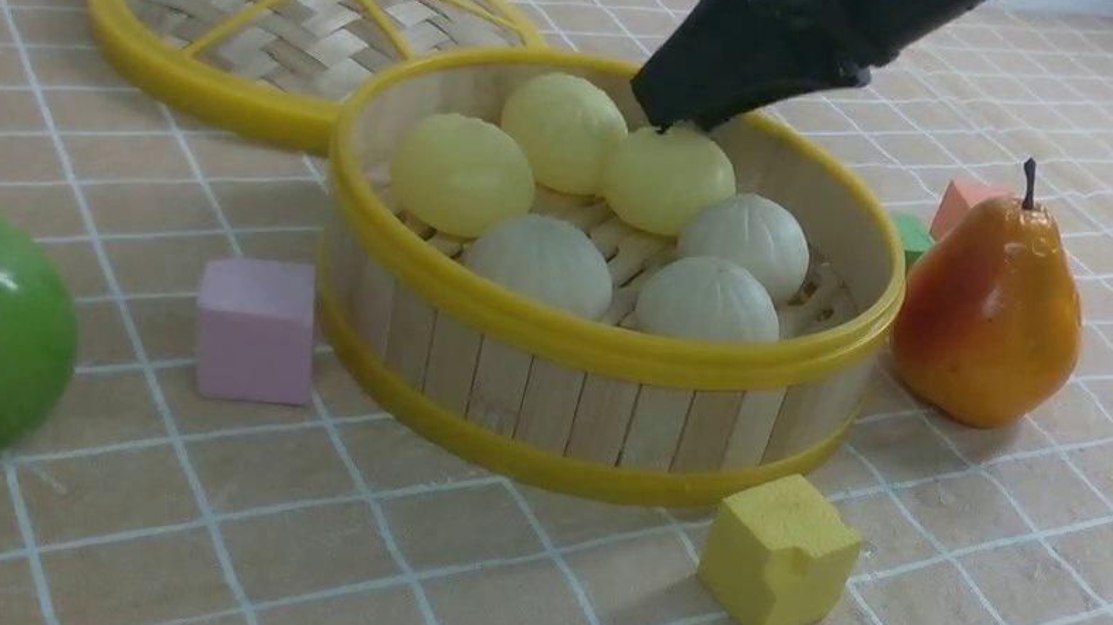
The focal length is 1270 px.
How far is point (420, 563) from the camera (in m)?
0.392
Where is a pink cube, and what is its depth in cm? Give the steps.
Pixel: (256, 331)
Opposite edges: (255, 259), (255, 400)
Span in the image = 400 - 259 = 141 px
Physical span ~ 4.7 cm
Distance = focal length * physical span / span in the image = 1270 * 4.7 / 141 = 42.3 cm
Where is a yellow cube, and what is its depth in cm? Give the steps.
Pixel: (779, 556)
Opposite edges: (723, 606), (832, 503)
Span in the image = sqrt((832 - 723)**2 + (606 - 503)**2) = 150 px
Physical span ~ 4.8 cm
Distance = focal length * physical span / span in the image = 1270 * 4.8 / 150 = 40.6 cm
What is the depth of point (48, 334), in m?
0.356
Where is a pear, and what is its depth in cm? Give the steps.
Pixel: (985, 313)
Opposite edges: (907, 387), (1067, 255)
Span in the image = sqrt((1067 - 907)**2 + (387 - 255)**2) = 207 px
Physical span ~ 8.1 cm
Distance = focal length * physical span / span in the image = 1270 * 8.1 / 207 = 49.7 cm
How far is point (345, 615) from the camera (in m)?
0.369
